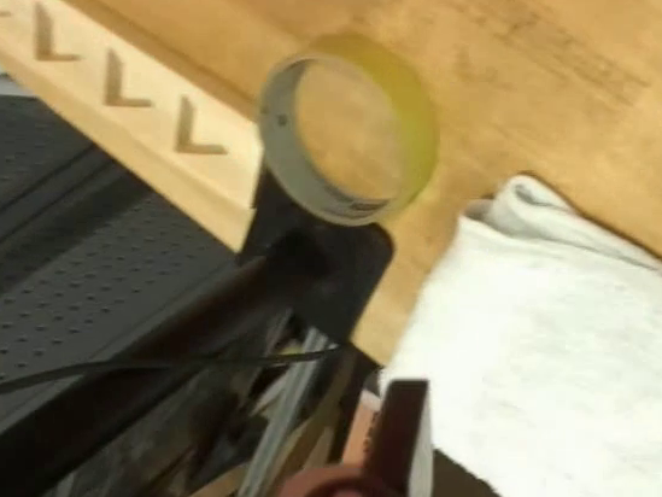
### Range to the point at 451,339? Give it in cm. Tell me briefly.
In camera coordinates, the point at 451,339 has a depth of 43.2cm.

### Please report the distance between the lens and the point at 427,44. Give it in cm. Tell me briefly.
The z-distance from the camera to the point at 427,44 is 38.2cm.

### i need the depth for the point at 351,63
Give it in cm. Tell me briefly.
The z-distance from the camera to the point at 351,63 is 38.5cm.

